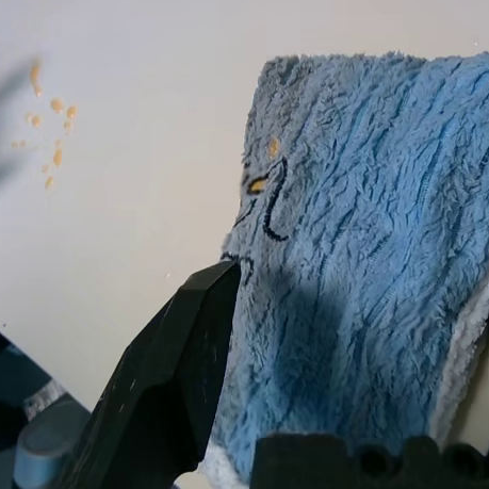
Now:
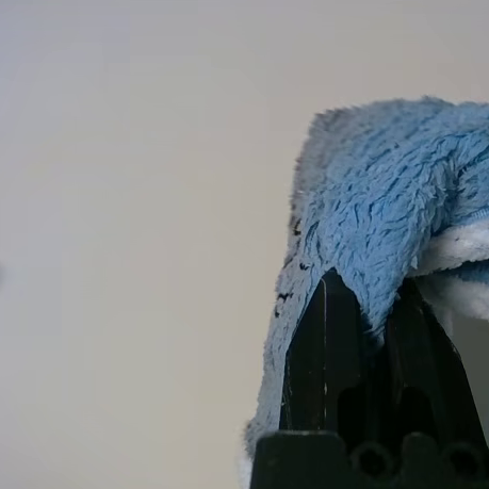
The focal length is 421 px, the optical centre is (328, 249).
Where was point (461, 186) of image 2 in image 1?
moved
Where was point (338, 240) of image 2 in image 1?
moved
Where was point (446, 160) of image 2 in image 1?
moved
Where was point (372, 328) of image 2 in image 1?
moved
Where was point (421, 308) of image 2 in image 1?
on the gripper
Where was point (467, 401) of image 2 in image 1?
on the gripper
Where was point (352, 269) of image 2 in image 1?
moved
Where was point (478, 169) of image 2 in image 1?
moved
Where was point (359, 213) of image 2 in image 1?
moved
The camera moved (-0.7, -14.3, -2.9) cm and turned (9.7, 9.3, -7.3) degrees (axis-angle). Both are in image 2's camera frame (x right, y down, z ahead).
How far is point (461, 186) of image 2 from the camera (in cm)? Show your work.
Same point in image 1: it moved, so can't triangulate
Depth ≈ 10.0 cm
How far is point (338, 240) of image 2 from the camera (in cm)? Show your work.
Same point in image 1: it moved, so can't triangulate
Depth ≈ 10.6 cm
